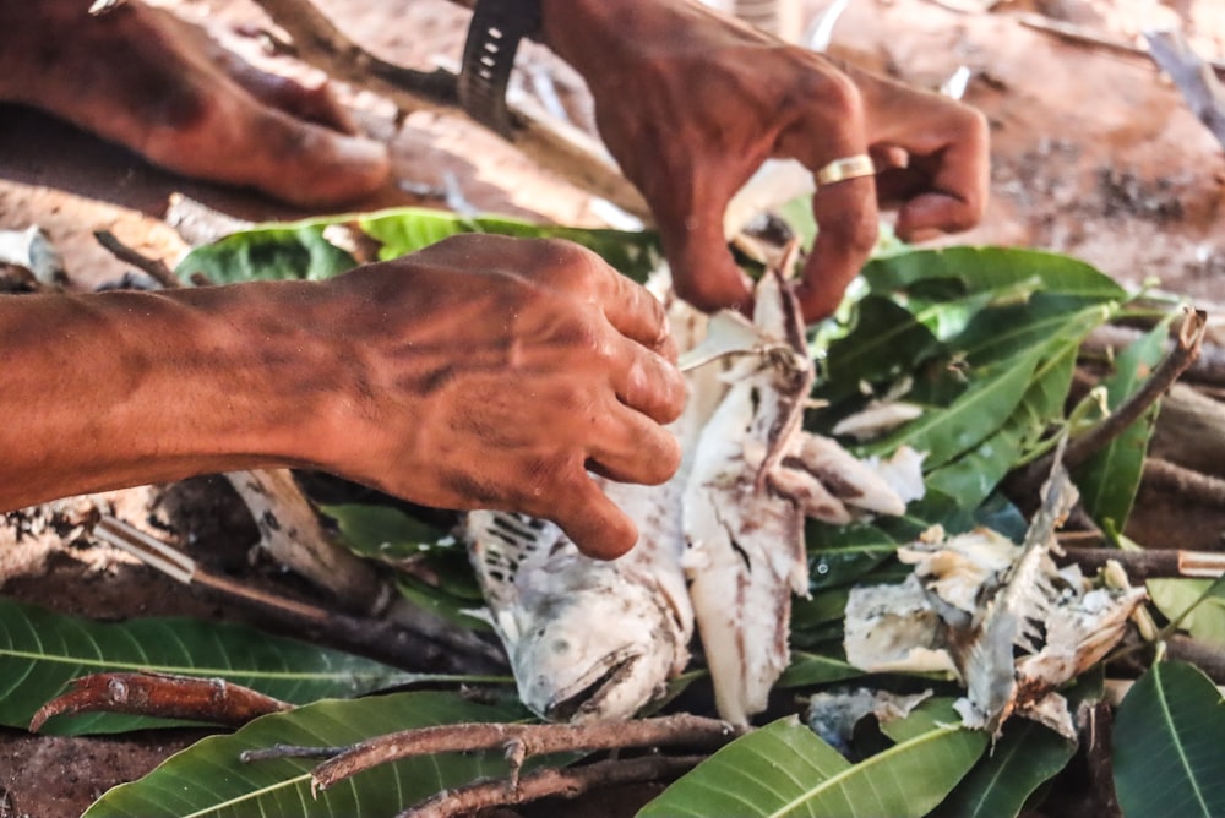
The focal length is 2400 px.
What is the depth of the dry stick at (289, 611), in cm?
81.5
